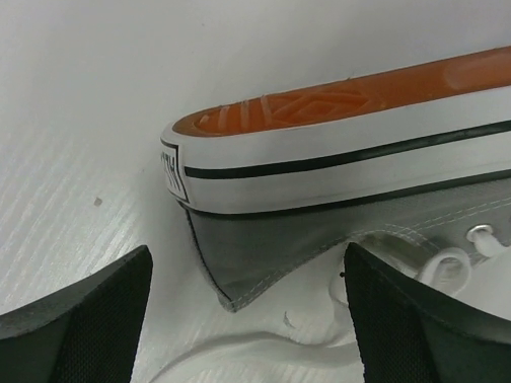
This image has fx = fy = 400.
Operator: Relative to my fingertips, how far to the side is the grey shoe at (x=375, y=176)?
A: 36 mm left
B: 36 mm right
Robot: B
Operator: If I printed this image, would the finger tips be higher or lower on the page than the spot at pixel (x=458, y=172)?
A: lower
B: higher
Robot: A
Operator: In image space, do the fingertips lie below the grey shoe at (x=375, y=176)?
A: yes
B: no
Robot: A
